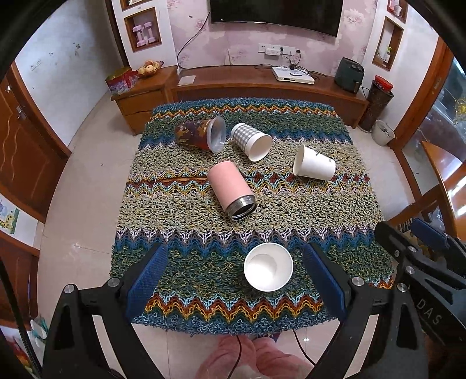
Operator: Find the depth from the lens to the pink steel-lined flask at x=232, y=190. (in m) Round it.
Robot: 0.32
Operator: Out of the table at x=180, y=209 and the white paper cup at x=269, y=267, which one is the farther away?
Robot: table
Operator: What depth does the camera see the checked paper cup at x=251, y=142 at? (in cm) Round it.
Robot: 37
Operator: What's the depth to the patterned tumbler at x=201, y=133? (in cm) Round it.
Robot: 38
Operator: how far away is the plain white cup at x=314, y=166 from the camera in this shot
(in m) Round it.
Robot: 0.35
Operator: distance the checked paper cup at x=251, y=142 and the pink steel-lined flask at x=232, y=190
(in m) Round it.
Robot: 0.12
